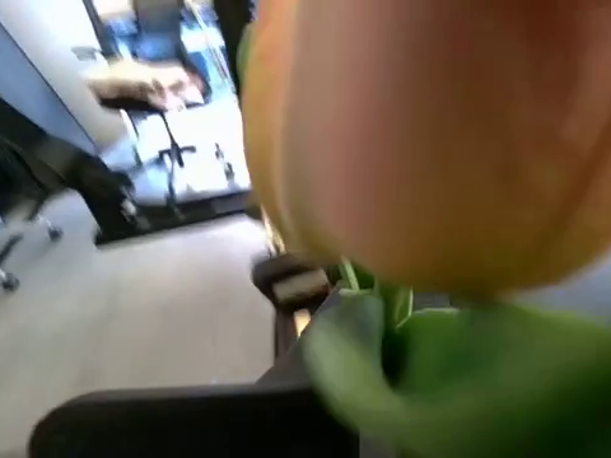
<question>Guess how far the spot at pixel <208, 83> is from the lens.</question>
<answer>2.50 meters</answer>
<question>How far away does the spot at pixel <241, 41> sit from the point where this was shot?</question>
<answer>0.52 meters</answer>
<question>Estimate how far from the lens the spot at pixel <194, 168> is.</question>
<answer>2.79 meters</answer>
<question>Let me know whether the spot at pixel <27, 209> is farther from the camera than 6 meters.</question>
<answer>No</answer>
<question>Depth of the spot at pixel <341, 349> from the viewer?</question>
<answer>0.07 meters</answer>
